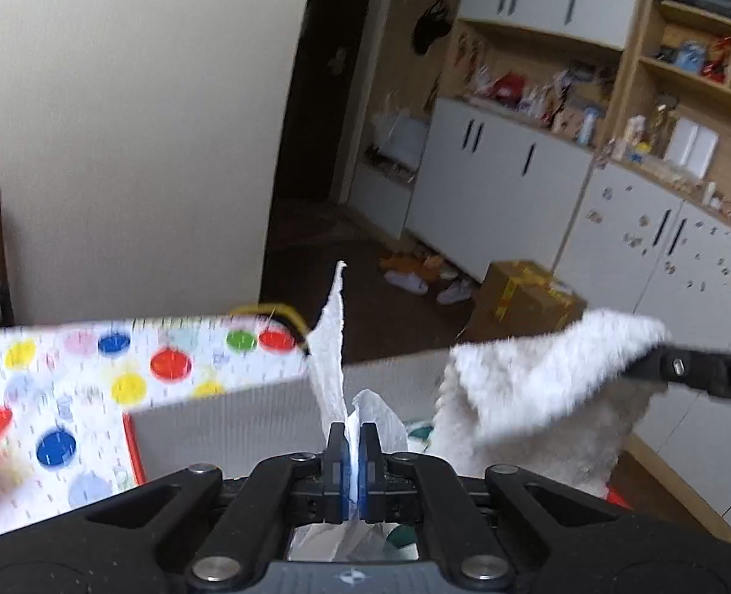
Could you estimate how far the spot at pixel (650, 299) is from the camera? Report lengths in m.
The spot at pixel (650, 299) sits about 1.442 m away.

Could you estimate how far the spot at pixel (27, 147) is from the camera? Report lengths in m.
The spot at pixel (27, 147) sits about 0.793 m away.

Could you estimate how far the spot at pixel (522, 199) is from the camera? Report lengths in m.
The spot at pixel (522, 199) sits about 1.894 m away.

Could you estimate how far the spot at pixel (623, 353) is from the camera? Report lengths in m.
The spot at pixel (623, 353) sits about 0.169 m away.

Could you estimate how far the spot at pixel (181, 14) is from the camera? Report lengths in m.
The spot at pixel (181, 14) sits about 0.839 m away.

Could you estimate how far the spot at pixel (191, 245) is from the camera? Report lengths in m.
The spot at pixel (191, 245) sits about 1.175 m away.

